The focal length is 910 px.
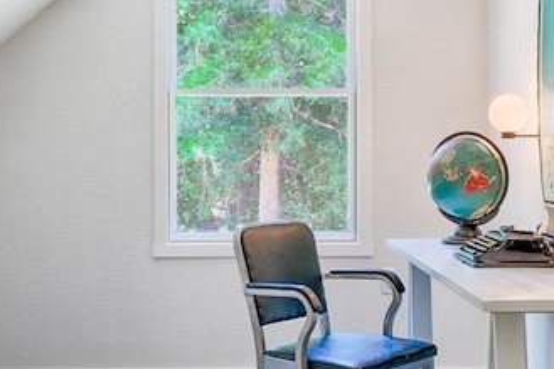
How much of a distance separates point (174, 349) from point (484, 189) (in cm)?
189

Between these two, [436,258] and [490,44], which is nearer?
[436,258]

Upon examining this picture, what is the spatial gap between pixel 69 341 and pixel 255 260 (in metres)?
1.59

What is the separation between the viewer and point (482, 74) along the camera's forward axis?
15.1ft

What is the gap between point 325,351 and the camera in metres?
3.25

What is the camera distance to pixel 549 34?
11.7 ft

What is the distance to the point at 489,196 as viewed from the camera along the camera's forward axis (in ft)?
11.5

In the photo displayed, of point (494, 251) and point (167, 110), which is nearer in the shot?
point (494, 251)

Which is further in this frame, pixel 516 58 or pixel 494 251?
pixel 516 58

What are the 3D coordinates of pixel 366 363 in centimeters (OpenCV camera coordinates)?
(30, 60, 309)

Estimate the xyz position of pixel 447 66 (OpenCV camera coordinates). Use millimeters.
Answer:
(850, -591, 4613)

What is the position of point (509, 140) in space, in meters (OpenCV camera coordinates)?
(1.07, -0.20, 4.26)

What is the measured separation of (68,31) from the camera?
451cm

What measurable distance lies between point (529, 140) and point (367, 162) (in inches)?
35.5

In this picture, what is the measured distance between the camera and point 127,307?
458cm

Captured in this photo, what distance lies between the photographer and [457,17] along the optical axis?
461 cm

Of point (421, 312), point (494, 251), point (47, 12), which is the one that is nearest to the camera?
point (494, 251)

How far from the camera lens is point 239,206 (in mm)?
4726

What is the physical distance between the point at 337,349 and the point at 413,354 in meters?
0.27

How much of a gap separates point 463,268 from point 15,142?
8.10 feet

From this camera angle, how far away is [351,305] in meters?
4.67

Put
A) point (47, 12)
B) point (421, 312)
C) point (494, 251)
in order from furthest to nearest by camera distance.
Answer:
1. point (47, 12)
2. point (421, 312)
3. point (494, 251)

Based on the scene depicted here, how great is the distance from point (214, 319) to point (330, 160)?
3.28 ft
